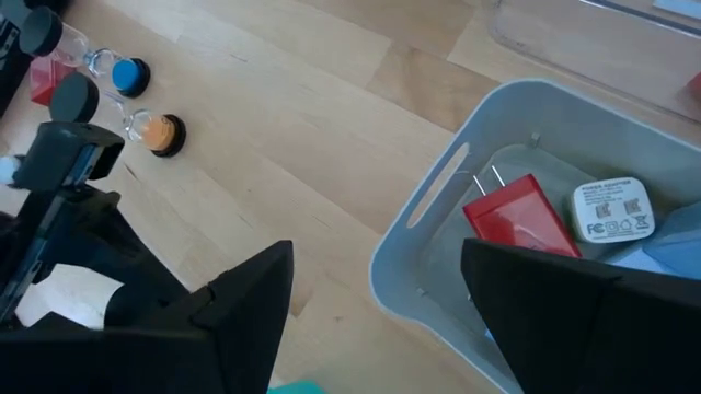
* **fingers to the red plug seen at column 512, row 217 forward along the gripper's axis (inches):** 3.8
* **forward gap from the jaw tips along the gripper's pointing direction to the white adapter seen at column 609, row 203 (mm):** 74
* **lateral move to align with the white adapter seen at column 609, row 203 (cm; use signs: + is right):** +12.4
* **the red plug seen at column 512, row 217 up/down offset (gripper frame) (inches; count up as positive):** -1.2
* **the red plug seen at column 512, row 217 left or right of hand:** right
